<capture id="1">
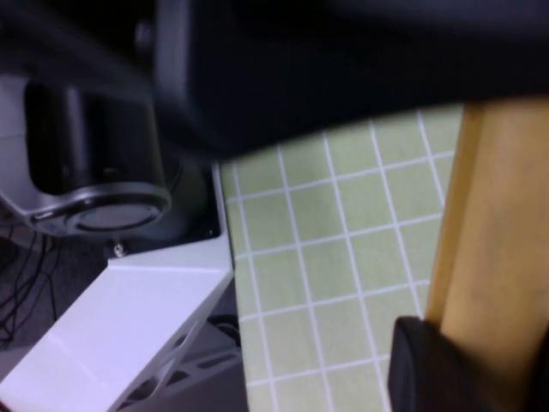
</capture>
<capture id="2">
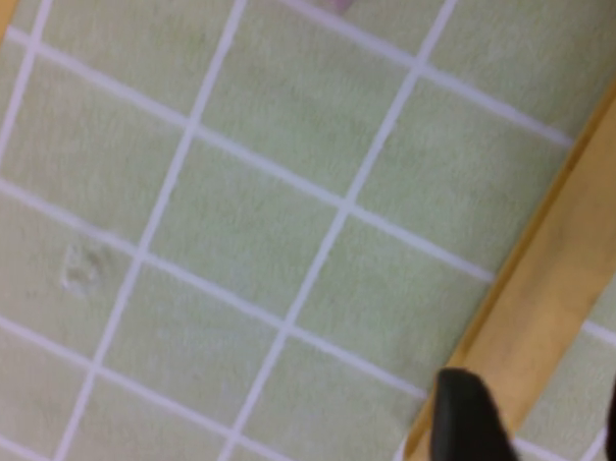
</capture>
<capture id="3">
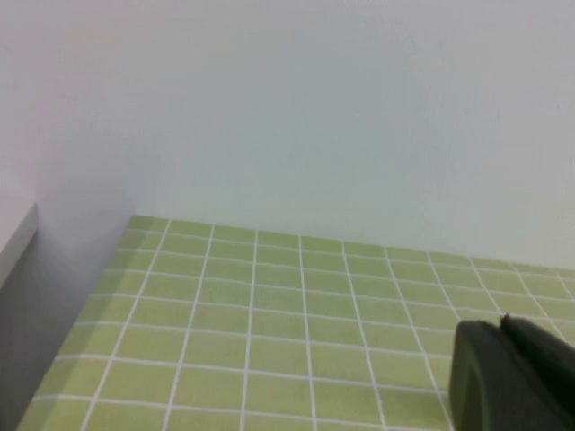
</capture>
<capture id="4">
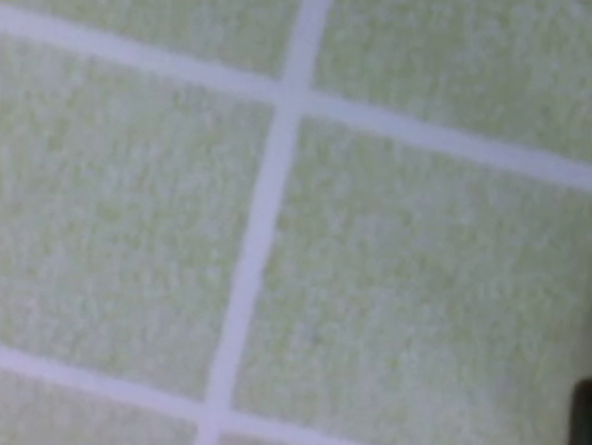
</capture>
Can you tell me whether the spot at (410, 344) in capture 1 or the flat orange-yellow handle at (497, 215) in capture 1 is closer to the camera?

The flat orange-yellow handle at (497, 215) in capture 1

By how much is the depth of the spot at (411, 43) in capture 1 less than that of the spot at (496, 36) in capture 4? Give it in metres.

0.038 metres

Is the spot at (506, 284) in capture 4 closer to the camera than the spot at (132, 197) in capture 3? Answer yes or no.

Yes

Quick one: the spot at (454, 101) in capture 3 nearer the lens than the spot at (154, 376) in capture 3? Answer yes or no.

No

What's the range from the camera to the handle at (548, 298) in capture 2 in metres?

~0.174 metres

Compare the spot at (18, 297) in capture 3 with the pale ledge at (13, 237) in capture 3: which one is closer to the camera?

The pale ledge at (13, 237) in capture 3

